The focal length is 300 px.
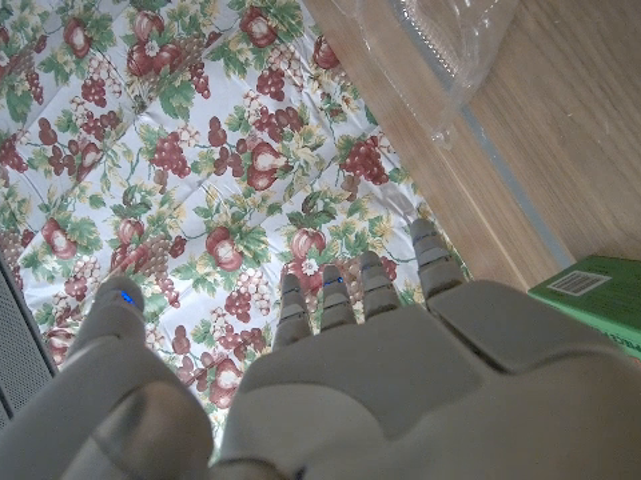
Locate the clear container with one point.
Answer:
(454, 54)

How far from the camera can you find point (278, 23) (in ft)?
1.954

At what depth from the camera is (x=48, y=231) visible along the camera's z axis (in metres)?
0.626

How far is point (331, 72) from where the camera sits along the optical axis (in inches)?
23.61

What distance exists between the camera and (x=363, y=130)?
601 mm

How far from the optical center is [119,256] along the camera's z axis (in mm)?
646

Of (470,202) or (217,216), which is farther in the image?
(217,216)

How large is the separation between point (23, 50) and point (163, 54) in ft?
1.185

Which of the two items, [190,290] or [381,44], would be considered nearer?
[381,44]

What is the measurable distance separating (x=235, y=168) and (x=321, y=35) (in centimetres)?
29.0

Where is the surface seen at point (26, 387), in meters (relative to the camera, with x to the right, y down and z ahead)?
(-1.203, 0.554, 1.071)

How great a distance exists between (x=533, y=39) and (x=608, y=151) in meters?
0.076

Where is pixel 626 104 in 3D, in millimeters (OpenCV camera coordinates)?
(157, -64, 176)

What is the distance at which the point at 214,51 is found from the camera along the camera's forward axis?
0.599m

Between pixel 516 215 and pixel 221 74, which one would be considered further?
pixel 221 74

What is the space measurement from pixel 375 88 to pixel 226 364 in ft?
1.777

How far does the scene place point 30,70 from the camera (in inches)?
25.25

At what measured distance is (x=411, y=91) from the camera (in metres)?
0.320
